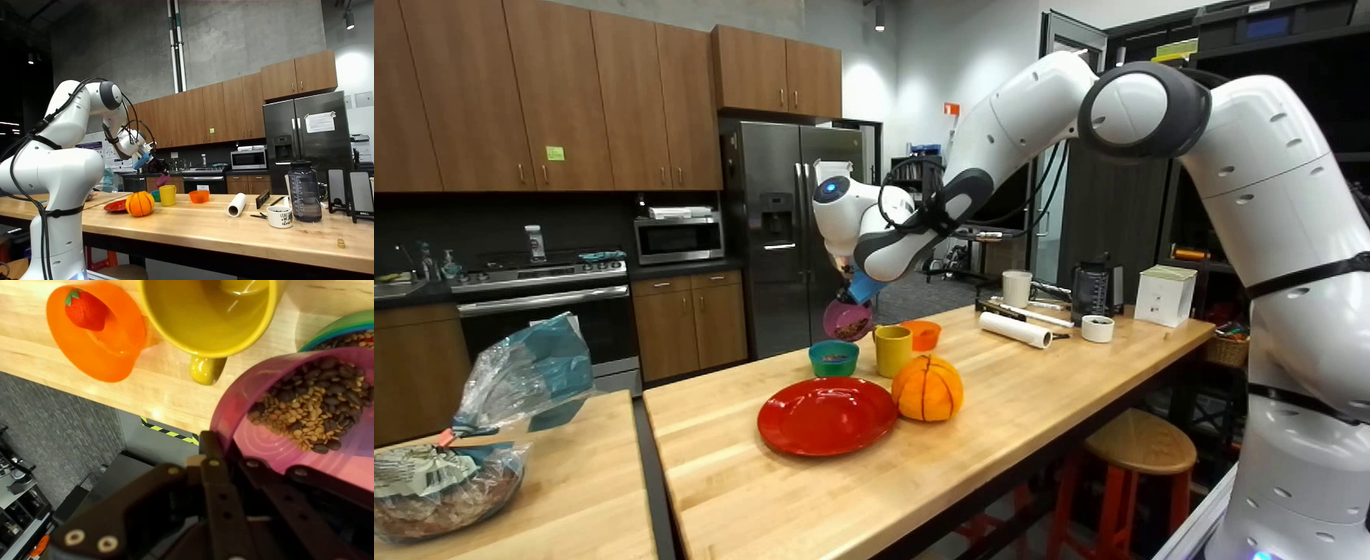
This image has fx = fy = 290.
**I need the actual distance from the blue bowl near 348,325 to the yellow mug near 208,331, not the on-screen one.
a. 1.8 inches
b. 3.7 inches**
b

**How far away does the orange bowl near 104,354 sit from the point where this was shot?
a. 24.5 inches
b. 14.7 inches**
b

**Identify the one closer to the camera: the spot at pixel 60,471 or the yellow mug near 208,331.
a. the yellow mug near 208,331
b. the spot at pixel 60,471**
a

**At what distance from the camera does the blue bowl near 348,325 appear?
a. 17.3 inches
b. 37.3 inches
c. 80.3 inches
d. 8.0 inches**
d

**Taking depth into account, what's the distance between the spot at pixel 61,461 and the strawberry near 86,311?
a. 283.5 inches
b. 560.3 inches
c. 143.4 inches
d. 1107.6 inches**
c

